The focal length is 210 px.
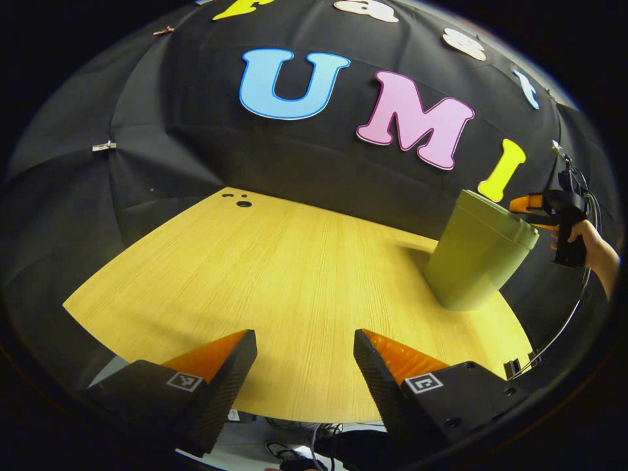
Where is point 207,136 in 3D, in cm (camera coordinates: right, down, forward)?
(-37.5, -41.0, 60.4)

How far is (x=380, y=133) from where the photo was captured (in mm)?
574

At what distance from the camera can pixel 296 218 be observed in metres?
0.683

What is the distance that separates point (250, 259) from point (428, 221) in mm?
649

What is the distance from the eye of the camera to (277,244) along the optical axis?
51.6cm

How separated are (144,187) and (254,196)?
1.489ft

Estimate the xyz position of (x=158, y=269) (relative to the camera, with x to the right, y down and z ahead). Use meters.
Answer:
(-0.301, 0.073, 0.320)

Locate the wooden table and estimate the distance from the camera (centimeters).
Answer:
(277, 274), 41.4 centimeters

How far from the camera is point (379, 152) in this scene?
612 mm

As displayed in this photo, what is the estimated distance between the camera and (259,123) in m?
0.582

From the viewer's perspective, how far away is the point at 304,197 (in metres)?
0.760

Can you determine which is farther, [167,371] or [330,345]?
[330,345]

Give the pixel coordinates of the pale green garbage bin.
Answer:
(477,258)

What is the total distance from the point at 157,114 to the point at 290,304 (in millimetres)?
852

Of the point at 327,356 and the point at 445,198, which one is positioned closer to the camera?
the point at 327,356

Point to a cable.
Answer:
(558, 333)

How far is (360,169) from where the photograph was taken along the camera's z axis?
2.166 ft

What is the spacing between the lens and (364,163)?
64.5cm

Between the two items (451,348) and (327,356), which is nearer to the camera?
(327,356)

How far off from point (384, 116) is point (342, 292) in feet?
1.961
